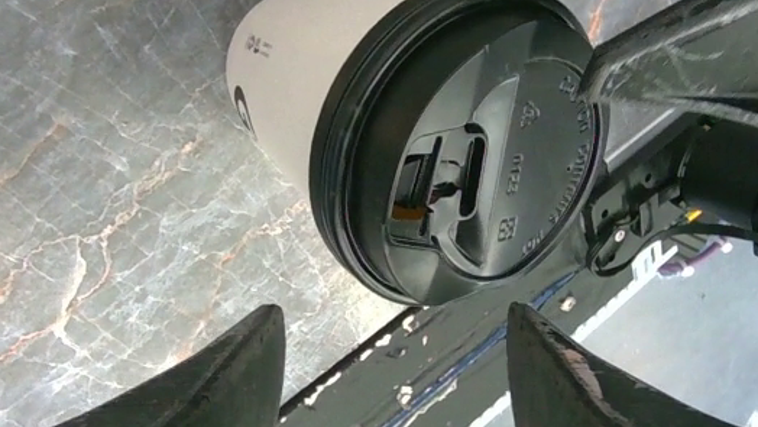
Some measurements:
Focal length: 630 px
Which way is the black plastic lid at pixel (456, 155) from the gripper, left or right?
right
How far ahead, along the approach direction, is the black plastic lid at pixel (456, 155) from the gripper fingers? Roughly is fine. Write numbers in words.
twenty-three millimetres
